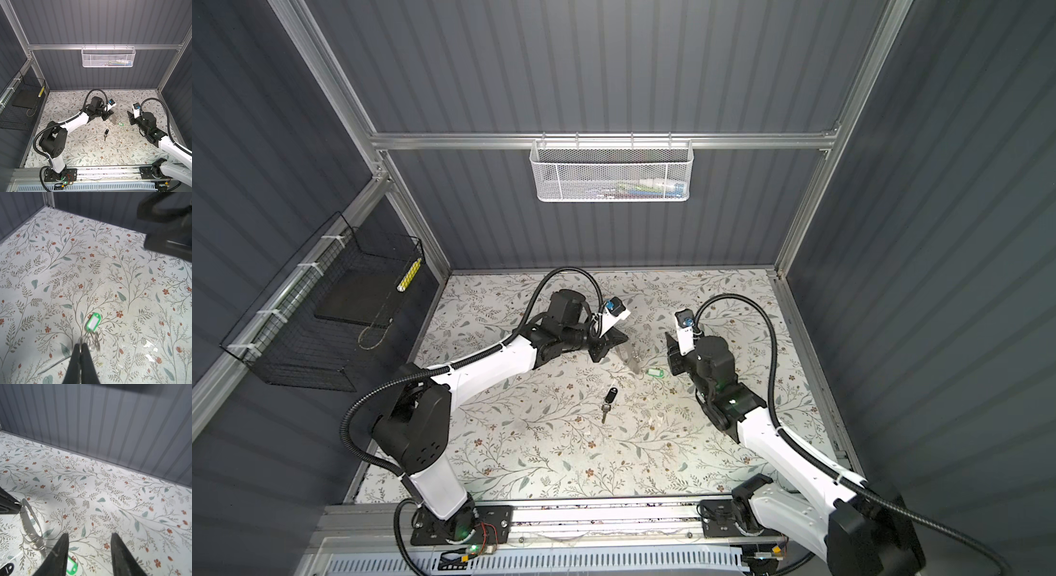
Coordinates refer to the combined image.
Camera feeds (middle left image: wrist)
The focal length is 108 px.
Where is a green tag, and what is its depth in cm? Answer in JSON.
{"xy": [92, 324], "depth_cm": 25.7}
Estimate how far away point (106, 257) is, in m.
0.379
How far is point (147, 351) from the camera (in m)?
0.238
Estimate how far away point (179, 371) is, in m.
0.222
